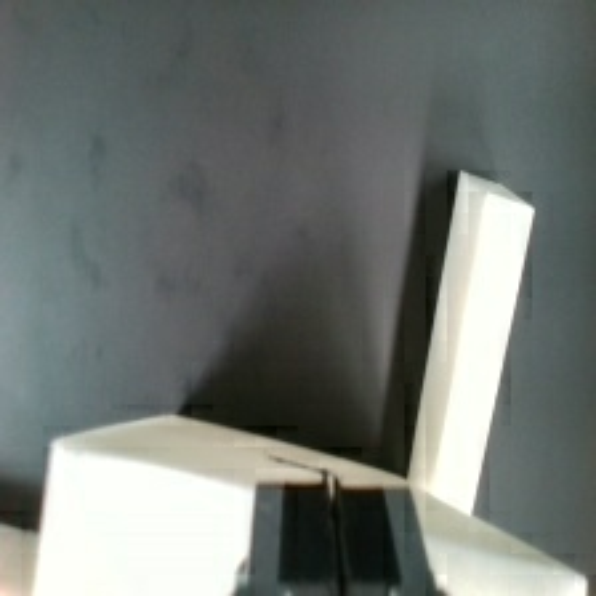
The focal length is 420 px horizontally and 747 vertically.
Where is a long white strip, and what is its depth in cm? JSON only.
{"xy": [488, 232], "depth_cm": 17.6}
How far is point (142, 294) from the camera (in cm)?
20.7
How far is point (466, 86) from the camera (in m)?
0.193
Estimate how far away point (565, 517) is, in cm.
23.8
